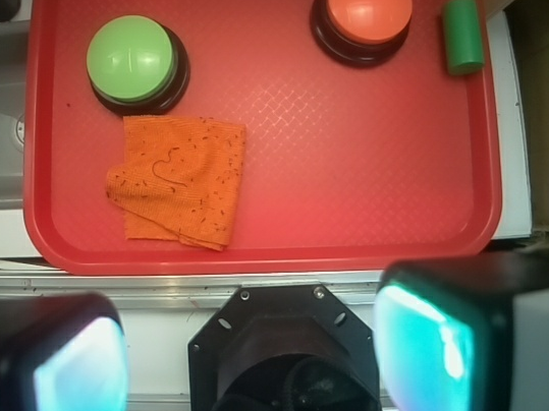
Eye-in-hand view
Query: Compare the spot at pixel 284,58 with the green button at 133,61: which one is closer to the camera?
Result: The green button at 133,61 is nearer the lens.
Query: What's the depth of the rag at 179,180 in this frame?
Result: 25.7 centimeters or so.
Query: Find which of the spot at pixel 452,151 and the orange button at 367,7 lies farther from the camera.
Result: The spot at pixel 452,151, I'd say.
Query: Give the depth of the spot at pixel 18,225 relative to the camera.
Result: Roughly 27.1 centimeters from the viewpoint.
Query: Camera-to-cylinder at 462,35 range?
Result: Roughly 28.2 centimeters.
